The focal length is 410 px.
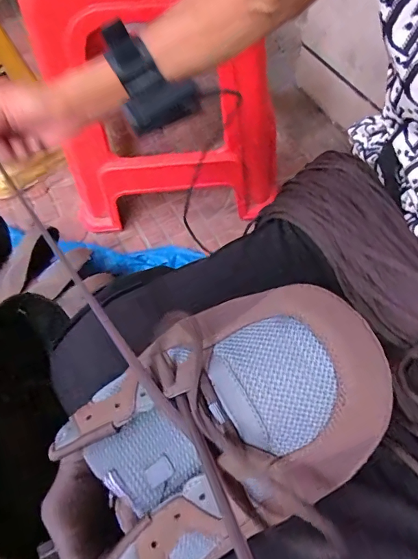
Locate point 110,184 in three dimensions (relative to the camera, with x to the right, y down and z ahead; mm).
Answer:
(-173, -169, 704)

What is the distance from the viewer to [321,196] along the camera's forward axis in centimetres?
36.3

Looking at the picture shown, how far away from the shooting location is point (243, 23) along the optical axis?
0.33 meters

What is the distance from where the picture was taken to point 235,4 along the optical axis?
32.2 centimetres

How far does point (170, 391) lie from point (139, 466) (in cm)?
5.0

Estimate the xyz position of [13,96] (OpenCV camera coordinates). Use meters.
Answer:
(-0.165, -0.155, 0.332)

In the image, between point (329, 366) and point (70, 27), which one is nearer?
point (329, 366)

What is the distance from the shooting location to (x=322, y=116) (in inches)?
35.50

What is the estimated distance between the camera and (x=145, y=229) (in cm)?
82.5

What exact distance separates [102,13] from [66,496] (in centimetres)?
49.0

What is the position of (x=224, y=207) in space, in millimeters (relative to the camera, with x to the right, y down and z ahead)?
(34, -156, 842)

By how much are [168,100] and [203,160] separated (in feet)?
1.10

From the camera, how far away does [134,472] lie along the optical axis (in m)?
0.25

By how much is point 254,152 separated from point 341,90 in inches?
11.29

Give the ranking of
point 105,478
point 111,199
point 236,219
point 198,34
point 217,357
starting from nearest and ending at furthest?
point 217,357 < point 105,478 < point 198,34 < point 111,199 < point 236,219

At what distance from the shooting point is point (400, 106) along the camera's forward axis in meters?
0.24

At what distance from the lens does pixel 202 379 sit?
0.23 m

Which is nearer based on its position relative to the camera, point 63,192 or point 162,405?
point 162,405

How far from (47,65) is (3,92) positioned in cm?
20.8

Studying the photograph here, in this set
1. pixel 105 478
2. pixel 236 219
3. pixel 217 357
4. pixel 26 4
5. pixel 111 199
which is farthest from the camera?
pixel 236 219

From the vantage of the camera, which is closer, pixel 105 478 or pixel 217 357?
pixel 217 357

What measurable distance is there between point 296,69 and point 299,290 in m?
0.82

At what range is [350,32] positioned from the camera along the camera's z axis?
68.5 cm
